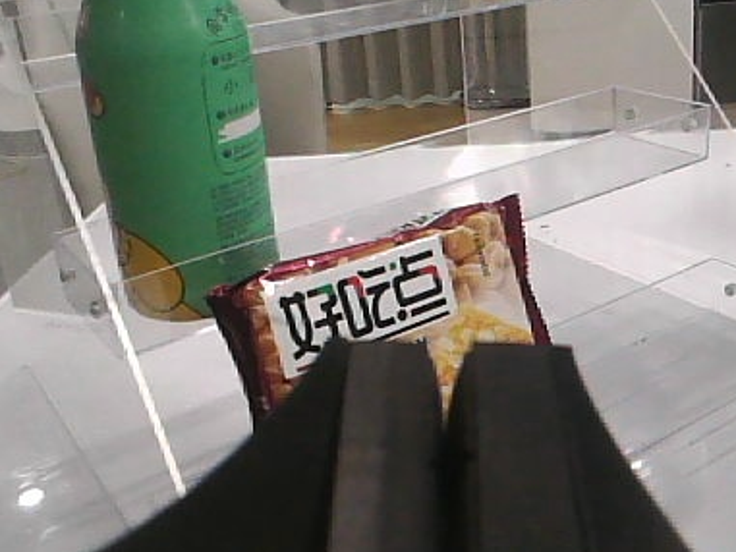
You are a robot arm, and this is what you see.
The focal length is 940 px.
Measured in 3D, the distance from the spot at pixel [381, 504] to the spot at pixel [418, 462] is 8 millimeters.
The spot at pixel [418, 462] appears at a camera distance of 92 millimeters.
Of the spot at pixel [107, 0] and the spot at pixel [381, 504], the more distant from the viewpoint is the spot at pixel [107, 0].
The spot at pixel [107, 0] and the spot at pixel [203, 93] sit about 48 millimeters from each other.
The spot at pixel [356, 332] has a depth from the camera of 372 millimeters.
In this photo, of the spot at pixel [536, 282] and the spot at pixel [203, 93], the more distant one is the spot at pixel [536, 282].
